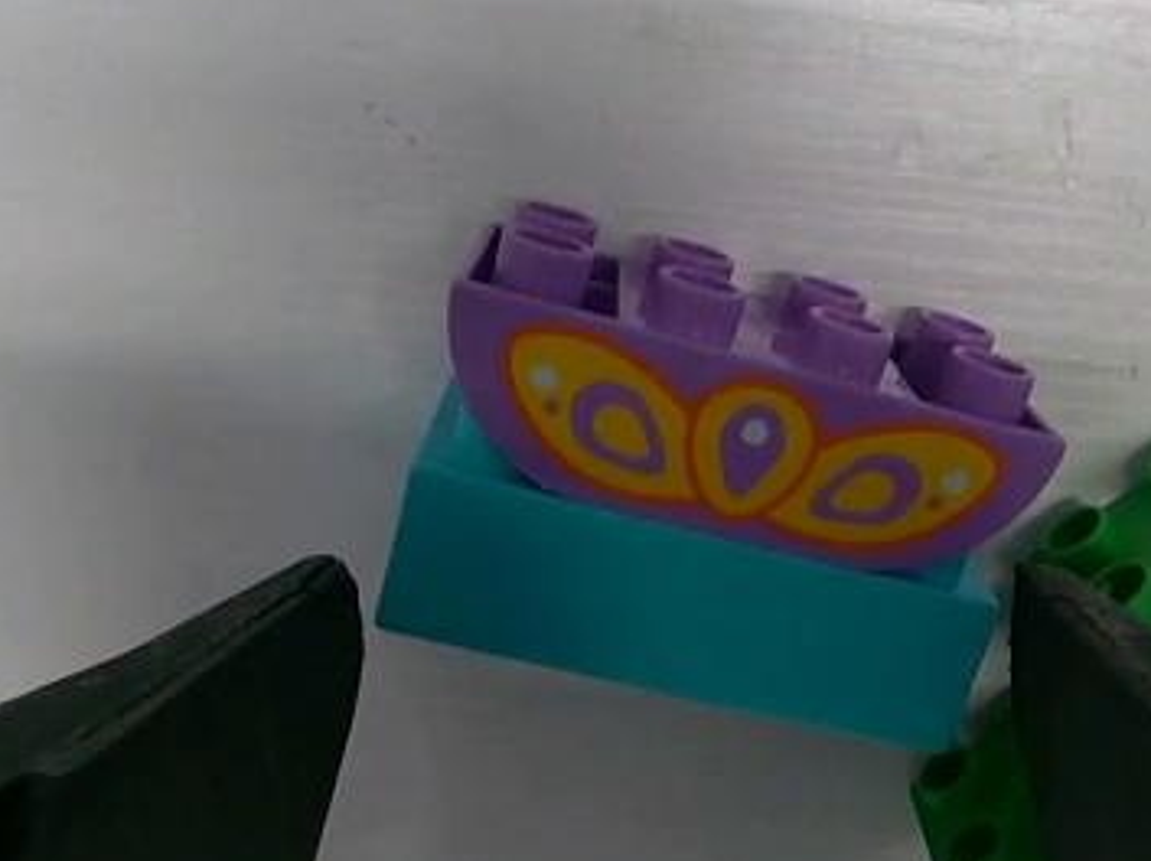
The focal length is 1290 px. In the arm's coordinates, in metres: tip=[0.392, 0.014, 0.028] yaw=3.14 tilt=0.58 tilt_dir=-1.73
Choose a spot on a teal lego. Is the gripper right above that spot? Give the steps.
Teal lego: at (513, 569)
Spot straight below the gripper: (679, 593)
Gap right in the image: about -0.018 m
Gap up in the image: about 0.011 m
Image right, in the arm's axes = (cos(yaw), sin(yaw)) = (cos(3.14), sin(3.14)) = (-1.000, 0.002)
Image up, in the arm's axes = (-sin(yaw), cos(yaw)) = (-0.002, -1.000)
Move = gap right * image right + gap up * image up = -0.018 * (-1.000, 0.002) + 0.011 * (-0.002, -1.000) = (0.018, -0.011) m
New position = tip + move = (0.392, 0.014) + (0.018, -0.011) = (0.410, 0.003) m
Distance to move = sqrt(0.018^2 + (-0.011)^2) = 0.021 m
Lined up (within 0.02 m)? 0.021 >= 0.02, so no
